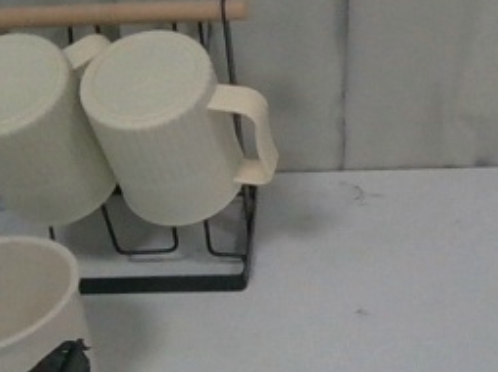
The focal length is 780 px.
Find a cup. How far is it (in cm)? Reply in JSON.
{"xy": [155, 102], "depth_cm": 42.5}
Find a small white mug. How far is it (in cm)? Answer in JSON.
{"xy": [8, 102], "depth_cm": 42.6}
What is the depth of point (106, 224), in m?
0.528
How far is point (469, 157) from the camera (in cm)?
65.0
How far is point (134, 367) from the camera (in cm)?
47.0
